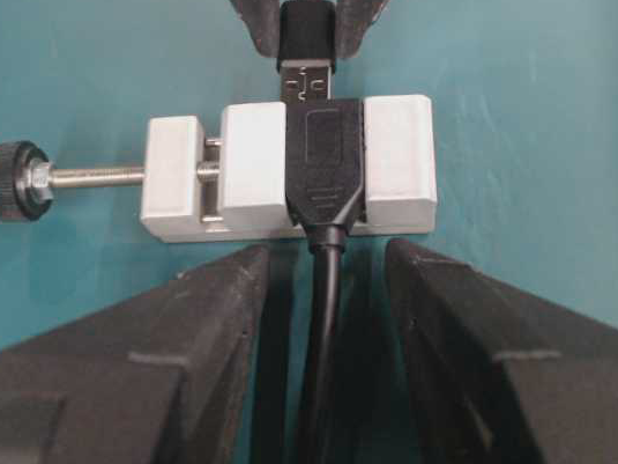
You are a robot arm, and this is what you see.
<question>Could you estimate how far pixel 377,59 is from the camera? No need to be exact.</question>
<answer>18 centimeters</answer>
<question>Find how much deeper pixel 139,14 is than pixel 22,281 in this image. No need to be exact.</question>
<answer>3 centimeters</answer>
<question>From the camera's point of view, is the female connector at 327,168 more than 7 centimeters away?</question>
<answer>yes</answer>
<question>Is pixel 567,49 set back farther from the camera than the white block at 396,168?</question>
<answer>yes</answer>
